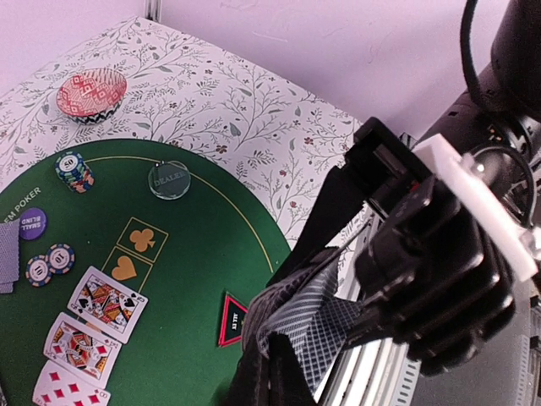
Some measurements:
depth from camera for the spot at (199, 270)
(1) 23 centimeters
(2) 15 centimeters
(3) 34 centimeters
3

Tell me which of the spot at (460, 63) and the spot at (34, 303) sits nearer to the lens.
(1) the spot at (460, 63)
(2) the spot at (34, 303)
2

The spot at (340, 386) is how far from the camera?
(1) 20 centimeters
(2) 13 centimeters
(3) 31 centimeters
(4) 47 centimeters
3

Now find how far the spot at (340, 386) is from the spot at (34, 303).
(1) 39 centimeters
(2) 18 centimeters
1

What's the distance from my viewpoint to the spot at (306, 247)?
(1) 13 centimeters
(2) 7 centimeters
1

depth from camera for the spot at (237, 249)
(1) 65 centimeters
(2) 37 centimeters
2

